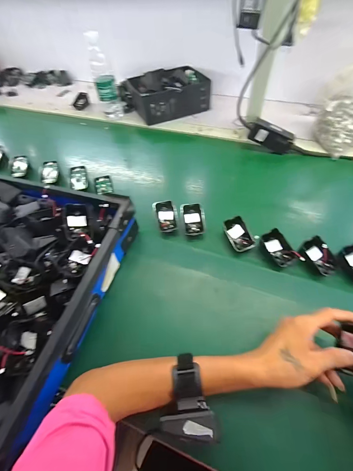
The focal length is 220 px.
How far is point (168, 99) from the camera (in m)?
0.71
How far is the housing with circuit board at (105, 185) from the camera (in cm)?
54.9
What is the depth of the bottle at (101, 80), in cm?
69.9
